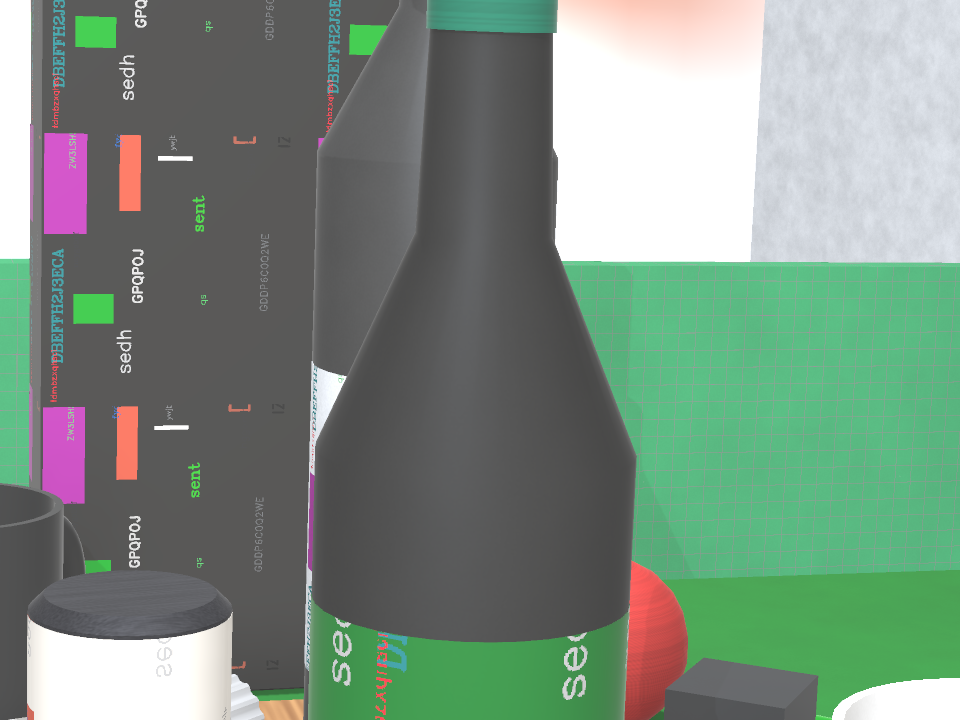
[request] Which one's nearer, the surface at (837, 395) or the surface at (386, 354)?
[reply] The surface at (386, 354).
[request] How far is the surface at (684, 714) located from the surface at (334, 189), in centimetres?
[reply] Approx. 22.8 centimetres.
[request] Tell me how much more distant the surface at (334, 189) is than the surface at (433, 447). In centimetres, please.
[reply] Approx. 30.0 centimetres.
[request] What's the distance from my viewpoint to the surface at (940, 382), in centimetres?
[reply] Approx. 133.5 centimetres.
[request] Assess if the surface at (684, 714) is at a larger distance from the camera than the surface at (806, 539).
[reply] No.
[request] What is the distance between the surface at (837, 395) and the surface at (433, 447), measured point to point, in centimetres?
[reply] Approx. 84.8 centimetres.
